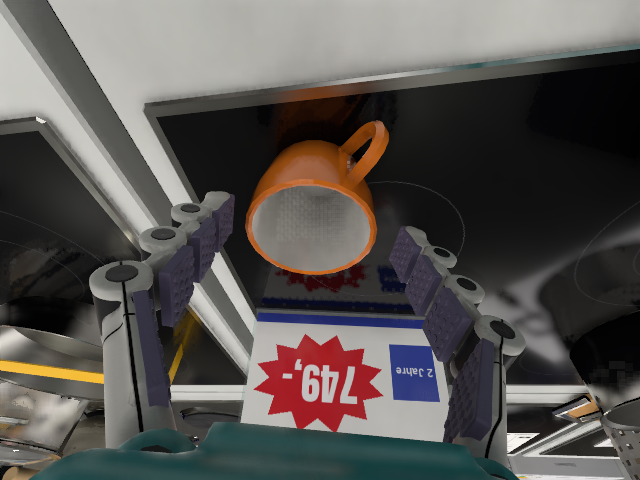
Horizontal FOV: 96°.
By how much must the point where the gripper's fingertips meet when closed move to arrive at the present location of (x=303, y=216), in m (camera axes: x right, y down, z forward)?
(-0.010, -0.016, 0.061)

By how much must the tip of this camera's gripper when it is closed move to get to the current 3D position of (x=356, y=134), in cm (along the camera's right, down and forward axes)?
(2.2, -5.8, 1.3)

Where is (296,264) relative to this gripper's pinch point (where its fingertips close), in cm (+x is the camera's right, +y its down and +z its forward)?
(-1.3, 1.7, 3.5)

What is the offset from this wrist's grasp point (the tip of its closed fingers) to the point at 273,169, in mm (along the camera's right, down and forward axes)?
(-23, -36, 2)

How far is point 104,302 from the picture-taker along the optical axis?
0.252 feet

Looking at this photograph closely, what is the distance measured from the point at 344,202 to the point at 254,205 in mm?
79

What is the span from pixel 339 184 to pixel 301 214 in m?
0.08

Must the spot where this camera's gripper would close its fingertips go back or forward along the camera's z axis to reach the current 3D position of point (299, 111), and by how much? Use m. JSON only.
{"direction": "forward", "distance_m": 0.026}

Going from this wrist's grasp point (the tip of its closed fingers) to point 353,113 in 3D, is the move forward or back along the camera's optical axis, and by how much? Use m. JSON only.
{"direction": "forward", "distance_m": 0.026}

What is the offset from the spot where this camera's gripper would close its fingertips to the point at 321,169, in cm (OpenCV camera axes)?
(0.2, -3.3, -0.9)

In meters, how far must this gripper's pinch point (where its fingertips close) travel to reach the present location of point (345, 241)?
0.04

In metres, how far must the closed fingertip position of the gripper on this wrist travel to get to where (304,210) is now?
0.07

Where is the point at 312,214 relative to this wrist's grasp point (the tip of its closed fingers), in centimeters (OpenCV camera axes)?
(-0.4, -1.8, 6.3)

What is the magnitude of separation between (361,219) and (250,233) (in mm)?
69

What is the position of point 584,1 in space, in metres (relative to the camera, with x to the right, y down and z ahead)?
(0.126, -0.114, 0.138)

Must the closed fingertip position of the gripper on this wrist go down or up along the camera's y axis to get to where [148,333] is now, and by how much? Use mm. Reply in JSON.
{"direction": "down", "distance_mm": 23}

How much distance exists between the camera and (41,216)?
0.25 meters

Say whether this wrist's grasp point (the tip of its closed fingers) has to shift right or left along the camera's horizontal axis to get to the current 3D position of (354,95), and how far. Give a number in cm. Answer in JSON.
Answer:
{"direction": "right", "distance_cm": 2.2}

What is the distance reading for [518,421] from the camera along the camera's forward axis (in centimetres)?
62.8

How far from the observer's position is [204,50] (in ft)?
0.52
